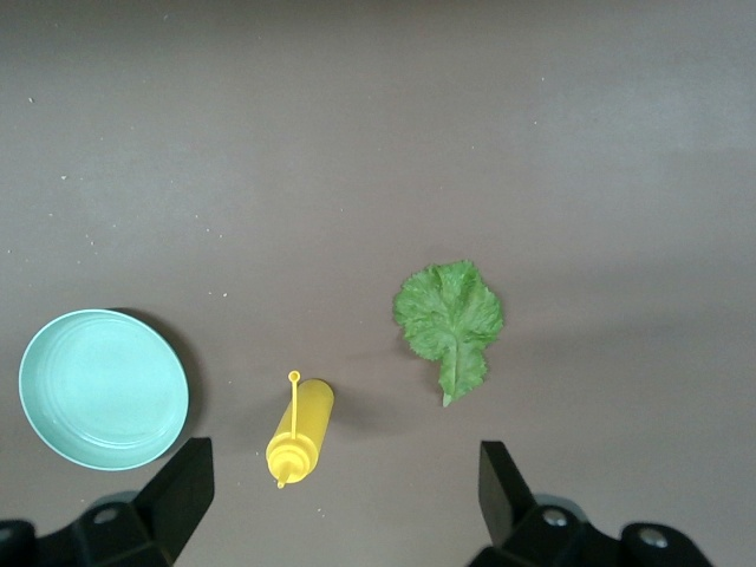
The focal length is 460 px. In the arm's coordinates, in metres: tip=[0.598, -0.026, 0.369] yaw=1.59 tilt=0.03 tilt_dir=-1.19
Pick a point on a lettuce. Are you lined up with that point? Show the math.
Lettuce: pixel (449, 320)
Where the gripper would land: (377, 296)
Error right in the picture ≈ 0.082 m
Error up in the picture ≈ -0.026 m
Picture right, in the arm's axes = (cos(yaw), sin(yaw)) = (cos(1.59), sin(1.59)) = (-0.019, 1.000)
Picture up, in the arm's axes = (-sin(yaw), cos(yaw)) = (-1.000, -0.019)
Move = error right · picture right + error up · picture up = 0.082 · (-0.019, 1.000) + (-0.026) · (-1.000, -0.019) = (0.024, 0.082) m
New position = tip + move = (0.598, -0.026) + (0.024, 0.082) = (0.622, 0.056) m
Distance to move = √(0.024² + 0.082²) = 0.085 m
Lined up (within 0.02 m)? 0.085 ≥ 0.02, so no
